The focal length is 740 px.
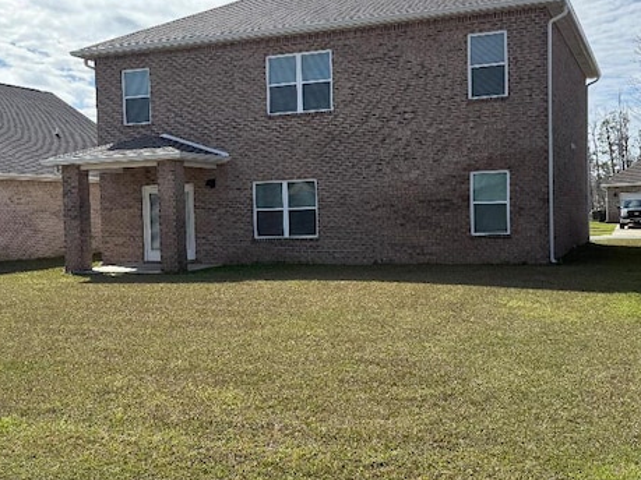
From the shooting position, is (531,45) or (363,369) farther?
(531,45)

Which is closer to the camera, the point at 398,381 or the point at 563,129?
the point at 398,381

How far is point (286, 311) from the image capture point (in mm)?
10417

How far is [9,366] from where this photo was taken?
7376 millimetres

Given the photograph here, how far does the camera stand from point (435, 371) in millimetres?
6872

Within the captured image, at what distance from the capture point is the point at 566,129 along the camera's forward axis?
19.4 m

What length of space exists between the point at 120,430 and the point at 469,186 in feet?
40.8

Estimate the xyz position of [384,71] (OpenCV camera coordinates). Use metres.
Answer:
(1.45, -3.82, 16.98)

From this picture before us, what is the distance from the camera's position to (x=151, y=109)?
18.8 m

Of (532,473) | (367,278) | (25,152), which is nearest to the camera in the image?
(532,473)

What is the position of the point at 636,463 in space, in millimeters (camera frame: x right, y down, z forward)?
(1908, 1357, 4620)

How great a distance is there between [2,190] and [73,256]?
5424 mm

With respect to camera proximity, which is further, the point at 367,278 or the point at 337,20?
the point at 337,20

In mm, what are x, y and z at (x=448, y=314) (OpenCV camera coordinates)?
(1682, 980, 9883)

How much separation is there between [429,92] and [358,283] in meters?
5.47

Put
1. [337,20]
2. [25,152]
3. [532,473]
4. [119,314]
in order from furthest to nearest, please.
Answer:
[25,152], [337,20], [119,314], [532,473]

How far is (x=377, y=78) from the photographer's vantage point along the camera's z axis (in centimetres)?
1702

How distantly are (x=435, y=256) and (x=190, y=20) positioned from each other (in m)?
9.04

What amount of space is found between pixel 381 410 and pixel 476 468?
1260mm

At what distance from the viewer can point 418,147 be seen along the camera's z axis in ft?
55.2

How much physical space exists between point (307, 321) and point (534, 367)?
3351 millimetres

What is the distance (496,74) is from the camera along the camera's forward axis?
16299mm

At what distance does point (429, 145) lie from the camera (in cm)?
1679
